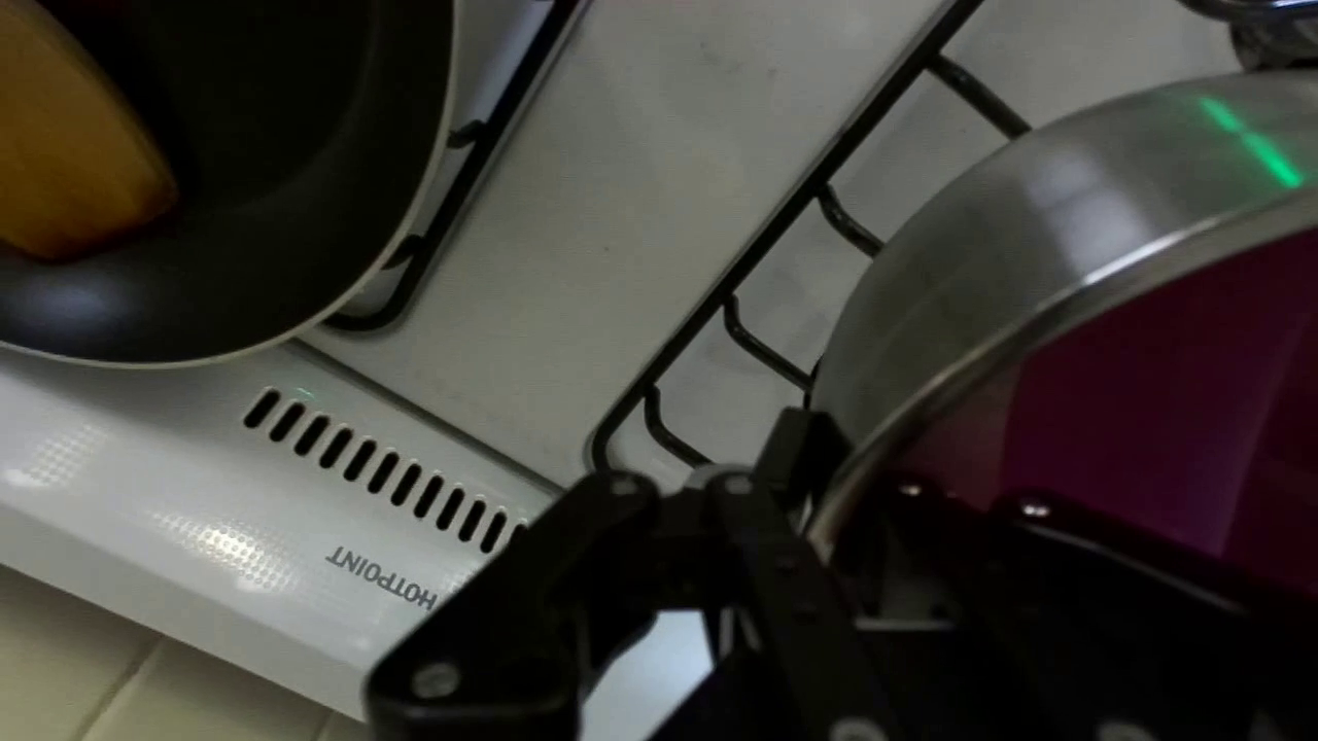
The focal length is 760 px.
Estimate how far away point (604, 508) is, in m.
0.117
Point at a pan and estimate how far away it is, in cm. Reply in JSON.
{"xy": [290, 91], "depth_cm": 25.2}
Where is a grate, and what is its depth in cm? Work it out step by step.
Location: (341, 446)
Edges: (371, 495), (396, 450)
Apparent size = sqrt((396 - 371)**2 + (495 - 450)**2) = 51 px
Actual size ~ 2.2 cm
Depth = focal length * actual size / apparent size = 760 * 2.2 / 51 = 32.8 cm
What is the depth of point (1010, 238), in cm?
12.5
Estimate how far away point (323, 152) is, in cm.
26.0
